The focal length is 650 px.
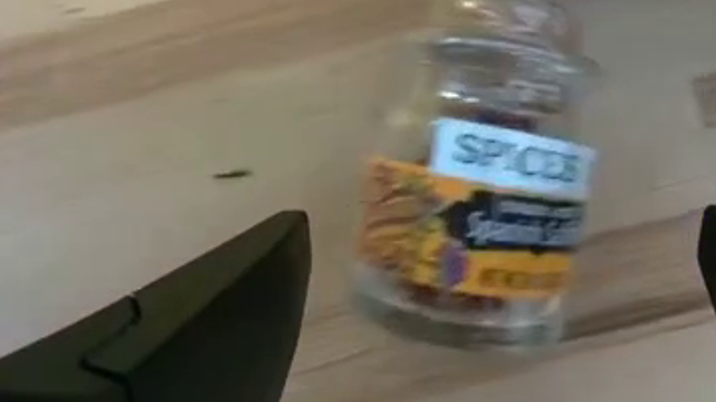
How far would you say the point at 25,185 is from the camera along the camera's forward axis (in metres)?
0.153

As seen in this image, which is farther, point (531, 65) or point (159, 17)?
point (159, 17)

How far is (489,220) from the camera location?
108 millimetres

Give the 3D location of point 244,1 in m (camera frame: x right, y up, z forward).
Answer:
(-0.024, 0.044, 0.144)

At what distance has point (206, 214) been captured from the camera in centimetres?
15.0

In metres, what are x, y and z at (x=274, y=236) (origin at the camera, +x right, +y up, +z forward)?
(-0.012, -0.005, 0.098)

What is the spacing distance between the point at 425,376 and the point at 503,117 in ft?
0.219

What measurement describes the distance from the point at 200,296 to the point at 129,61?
8.6 centimetres

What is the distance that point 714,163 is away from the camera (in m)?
0.136

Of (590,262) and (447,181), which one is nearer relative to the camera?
(447,181)

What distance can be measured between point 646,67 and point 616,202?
31 millimetres

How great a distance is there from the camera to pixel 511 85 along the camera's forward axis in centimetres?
11.1

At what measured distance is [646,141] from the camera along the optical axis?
13.7cm

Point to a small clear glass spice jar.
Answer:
(477, 195)

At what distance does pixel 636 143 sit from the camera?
137 millimetres

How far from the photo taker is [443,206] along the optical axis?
0.108m

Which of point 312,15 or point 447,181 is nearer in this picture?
point 447,181
